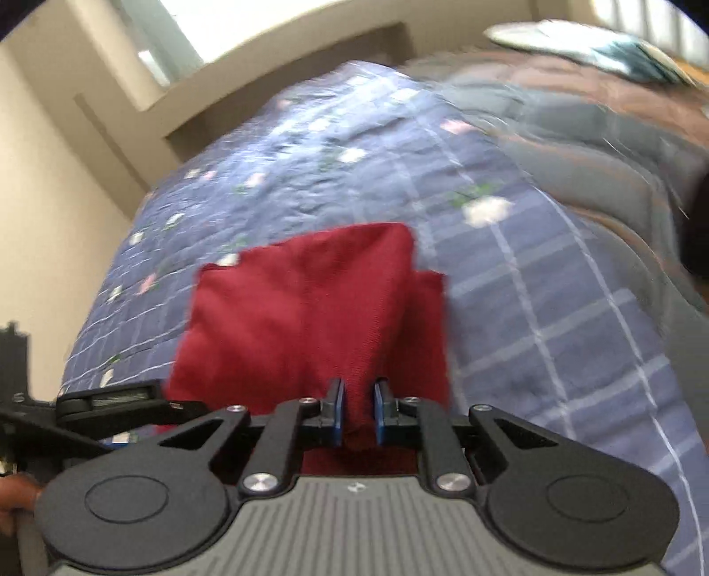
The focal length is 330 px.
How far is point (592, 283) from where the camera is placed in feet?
0.692

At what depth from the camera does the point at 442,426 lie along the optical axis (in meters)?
0.081

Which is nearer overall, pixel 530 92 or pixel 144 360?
pixel 144 360

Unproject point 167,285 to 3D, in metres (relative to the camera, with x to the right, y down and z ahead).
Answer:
(-0.333, -0.041, 0.507)

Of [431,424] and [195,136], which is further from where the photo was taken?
[195,136]

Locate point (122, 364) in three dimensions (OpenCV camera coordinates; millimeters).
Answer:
(-380, 89, 429)

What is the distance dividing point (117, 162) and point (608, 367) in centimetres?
213.5

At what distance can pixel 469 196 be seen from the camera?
1.077 feet

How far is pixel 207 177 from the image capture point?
31.79 inches

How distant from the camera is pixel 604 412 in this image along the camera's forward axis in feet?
0.541

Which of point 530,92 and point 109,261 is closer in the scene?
point 530,92

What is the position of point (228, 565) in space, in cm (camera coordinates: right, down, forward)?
(-1.9, 3.8, 3.5)

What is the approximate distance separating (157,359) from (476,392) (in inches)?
15.96

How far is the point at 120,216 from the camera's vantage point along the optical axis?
5.286 feet

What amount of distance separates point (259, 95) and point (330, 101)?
49.30 inches

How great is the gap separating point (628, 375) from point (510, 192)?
0.222m

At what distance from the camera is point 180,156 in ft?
4.936

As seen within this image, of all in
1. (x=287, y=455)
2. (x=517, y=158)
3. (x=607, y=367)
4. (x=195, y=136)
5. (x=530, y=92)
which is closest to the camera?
(x=287, y=455)

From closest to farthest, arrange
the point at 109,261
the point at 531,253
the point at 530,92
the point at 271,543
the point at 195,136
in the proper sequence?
the point at 271,543 < the point at 531,253 < the point at 530,92 < the point at 109,261 < the point at 195,136

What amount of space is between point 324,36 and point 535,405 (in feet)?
5.440

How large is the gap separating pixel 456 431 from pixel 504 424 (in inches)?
0.54

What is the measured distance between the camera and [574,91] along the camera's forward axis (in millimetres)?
472

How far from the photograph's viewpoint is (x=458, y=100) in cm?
58.2
